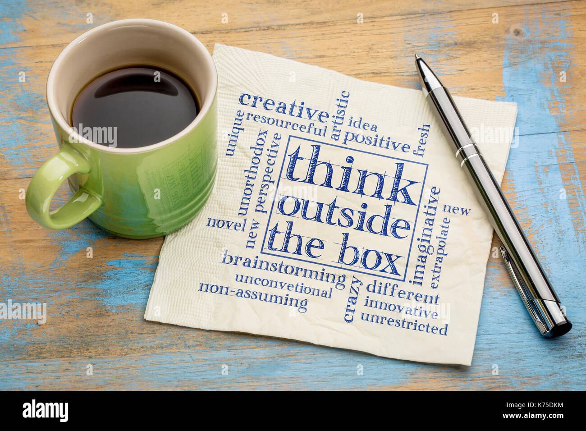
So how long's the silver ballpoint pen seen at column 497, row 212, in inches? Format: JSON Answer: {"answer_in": 5.6}
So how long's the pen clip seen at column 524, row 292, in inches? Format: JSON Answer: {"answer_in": 1.8}
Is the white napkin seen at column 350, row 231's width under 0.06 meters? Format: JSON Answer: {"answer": false}
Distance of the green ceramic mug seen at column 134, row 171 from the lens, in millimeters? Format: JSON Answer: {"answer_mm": 300}
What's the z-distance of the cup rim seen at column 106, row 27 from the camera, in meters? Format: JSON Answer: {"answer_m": 0.310}
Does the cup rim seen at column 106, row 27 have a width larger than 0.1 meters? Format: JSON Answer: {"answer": false}
